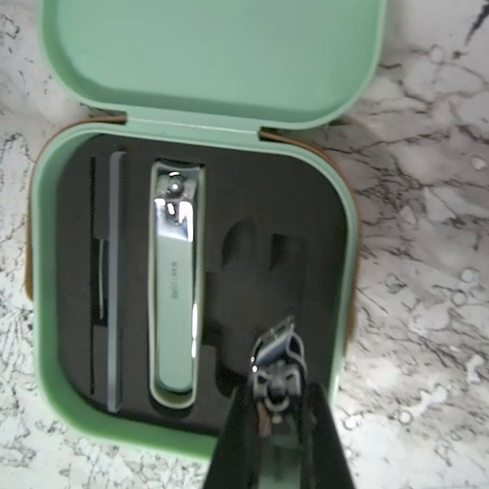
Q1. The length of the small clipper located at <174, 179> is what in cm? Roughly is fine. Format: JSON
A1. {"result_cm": 8}

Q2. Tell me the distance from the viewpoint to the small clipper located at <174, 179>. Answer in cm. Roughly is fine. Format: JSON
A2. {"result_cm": 12}

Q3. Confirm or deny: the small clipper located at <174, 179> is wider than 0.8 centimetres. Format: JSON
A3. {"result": true}

